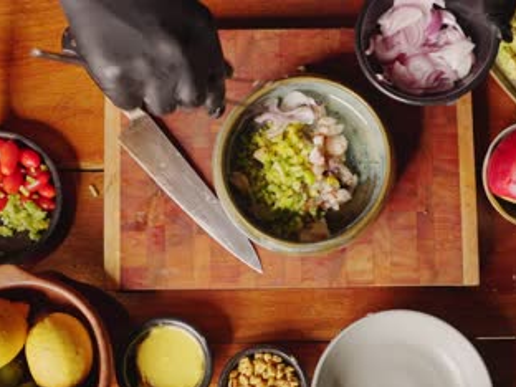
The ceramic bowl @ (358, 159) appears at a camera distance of 106 centimeters.
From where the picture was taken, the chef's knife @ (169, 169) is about 106 centimeters away.
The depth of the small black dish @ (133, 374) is 104 centimeters.
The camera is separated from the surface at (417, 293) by 108 centimeters.
